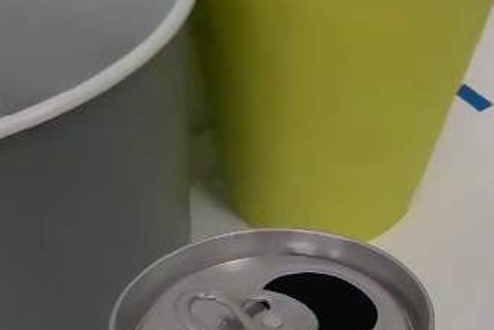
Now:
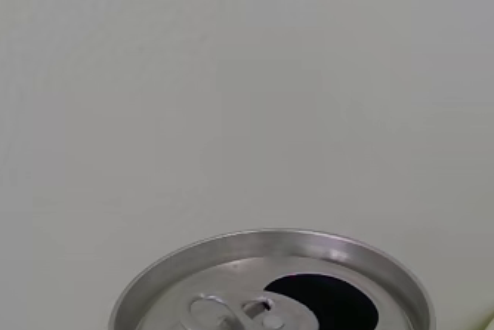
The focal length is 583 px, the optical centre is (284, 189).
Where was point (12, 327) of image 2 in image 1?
out of view
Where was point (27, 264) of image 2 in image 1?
out of view
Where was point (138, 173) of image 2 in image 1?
out of view
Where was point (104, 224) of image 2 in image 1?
out of view
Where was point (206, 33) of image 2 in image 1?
out of view
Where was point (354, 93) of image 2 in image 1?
out of view
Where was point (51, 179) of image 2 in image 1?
out of view
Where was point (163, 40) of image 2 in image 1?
out of view
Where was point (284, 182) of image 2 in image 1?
out of view
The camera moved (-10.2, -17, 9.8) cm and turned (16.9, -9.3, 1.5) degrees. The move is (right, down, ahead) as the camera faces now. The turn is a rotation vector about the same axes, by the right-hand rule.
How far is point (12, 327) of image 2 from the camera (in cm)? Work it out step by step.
In image 1: out of view, so can't triangulate
Depth by eye ≈ 18.6 cm
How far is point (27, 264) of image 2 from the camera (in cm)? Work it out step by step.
In image 1: out of view, so can't triangulate
Depth by eye ≈ 18.2 cm
